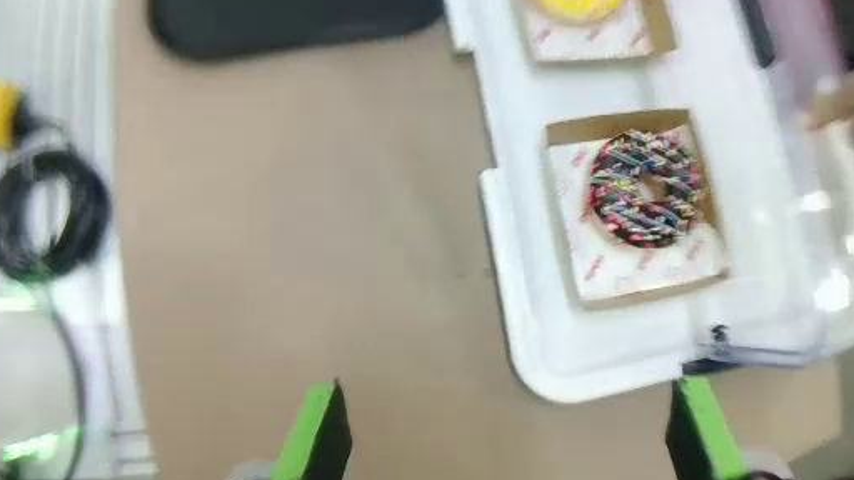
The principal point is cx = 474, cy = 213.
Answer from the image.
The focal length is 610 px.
how far is the donut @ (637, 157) from the camera along each axis (x right, y down, z forward)? give three numbers in centimetres. (11.5, -4.0, 41.5)
